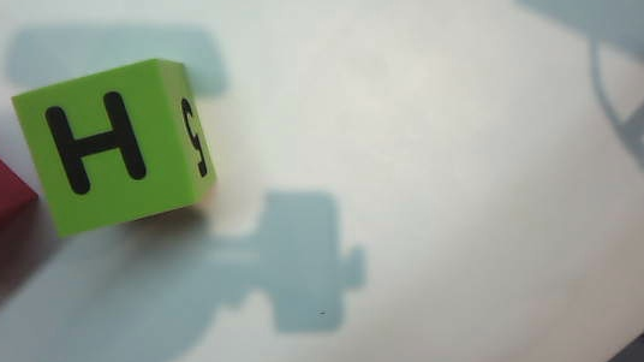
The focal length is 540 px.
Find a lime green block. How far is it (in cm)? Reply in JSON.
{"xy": [114, 137], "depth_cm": 18.5}
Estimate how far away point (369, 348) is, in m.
0.253
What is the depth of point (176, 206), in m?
0.190
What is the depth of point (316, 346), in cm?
25.2
